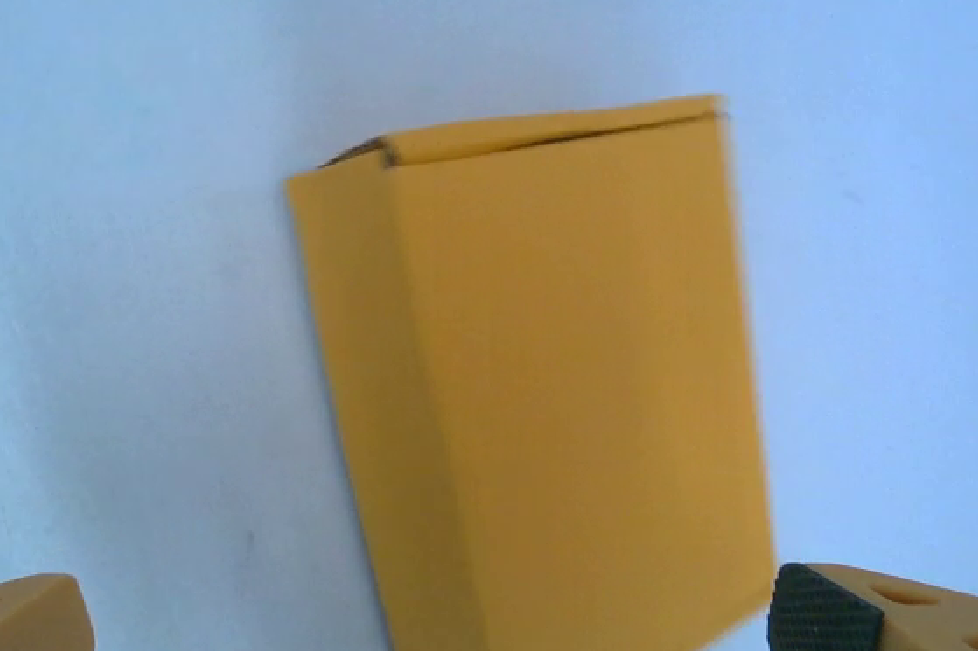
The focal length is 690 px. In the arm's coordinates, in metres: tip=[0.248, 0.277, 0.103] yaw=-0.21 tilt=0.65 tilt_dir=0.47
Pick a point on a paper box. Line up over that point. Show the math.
Paper box: at (525, 282)
Where the gripper would land: (264, 474)
Gap right in the picture ≈ 0.044 m
Gap up in the picture ≈ 0.045 m
Picture right, in the arm's axes = (cos(yaw), sin(yaw)) = (cos(-0.21), sin(-0.21)) = (0.978, -0.208)
Picture up, in the arm's axes = (-sin(yaw), cos(yaw)) = (0.208, 0.978)
Move = gap right × picture right + gap up × picture up = 0.044 × (0.978, -0.208) + 0.045 × (0.208, 0.978) = (0.052, 0.035) m
Target = tip + move = (0.248, 0.277) + (0.052, 0.035) = (0.300, 0.312) m
Distance to move = √(0.052² + 0.035²) = 0.063 m
Already lined up (within 0.02 m)? 0.063 ≥ 0.02, so no
